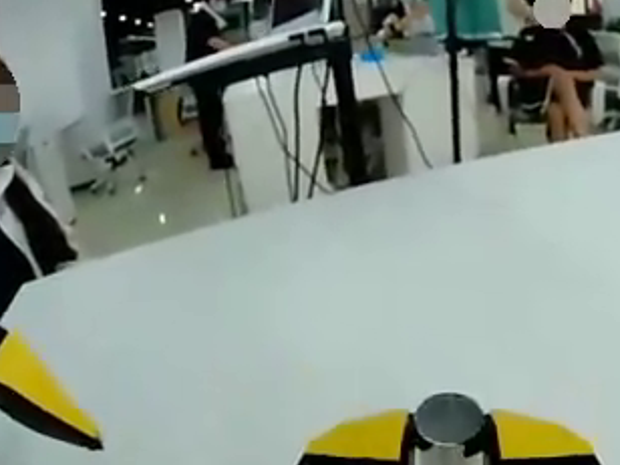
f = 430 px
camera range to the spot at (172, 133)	4.49 meters
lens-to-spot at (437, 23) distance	1.55 meters
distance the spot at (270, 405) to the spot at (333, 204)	0.26 meters
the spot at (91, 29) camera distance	3.53 meters
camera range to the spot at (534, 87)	1.84 meters
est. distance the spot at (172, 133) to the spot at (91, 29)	1.51 meters
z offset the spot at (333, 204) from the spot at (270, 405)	0.22 meters
